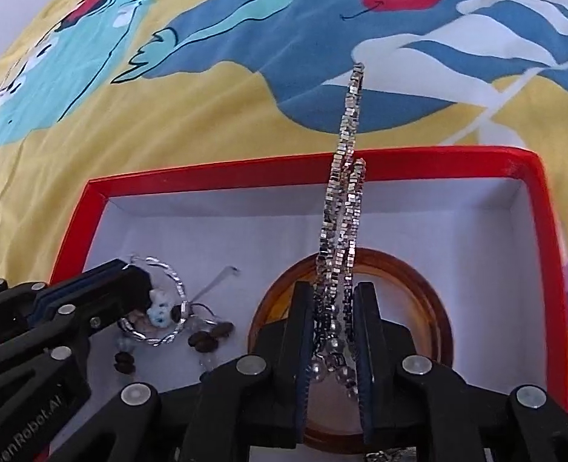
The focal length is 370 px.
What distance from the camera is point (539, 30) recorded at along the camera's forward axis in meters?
0.148

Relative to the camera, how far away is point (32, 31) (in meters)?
0.694

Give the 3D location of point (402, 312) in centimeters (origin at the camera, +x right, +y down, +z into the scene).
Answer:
(4.2, 3.0, 12.9)

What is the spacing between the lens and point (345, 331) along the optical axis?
107 millimetres

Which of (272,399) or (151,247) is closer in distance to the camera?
(272,399)

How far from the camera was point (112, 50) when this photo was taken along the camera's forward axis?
34.4 centimetres

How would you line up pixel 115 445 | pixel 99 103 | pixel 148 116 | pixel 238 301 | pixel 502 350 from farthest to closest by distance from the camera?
1. pixel 99 103
2. pixel 148 116
3. pixel 238 301
4. pixel 502 350
5. pixel 115 445

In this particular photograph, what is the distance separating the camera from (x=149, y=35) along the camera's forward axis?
319 mm

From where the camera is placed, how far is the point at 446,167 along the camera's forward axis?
116mm

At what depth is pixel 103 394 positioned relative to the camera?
0.520 feet

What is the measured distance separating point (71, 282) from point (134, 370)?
5.0cm

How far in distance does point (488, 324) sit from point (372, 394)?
69mm

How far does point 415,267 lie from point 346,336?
0.045 meters

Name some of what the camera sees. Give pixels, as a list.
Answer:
- silver chain (346, 185)

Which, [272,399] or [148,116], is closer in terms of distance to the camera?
[272,399]

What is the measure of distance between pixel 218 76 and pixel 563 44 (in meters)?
0.215

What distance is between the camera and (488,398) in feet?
0.211

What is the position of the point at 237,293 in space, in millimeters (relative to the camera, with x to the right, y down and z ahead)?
(-20, 26, 156)
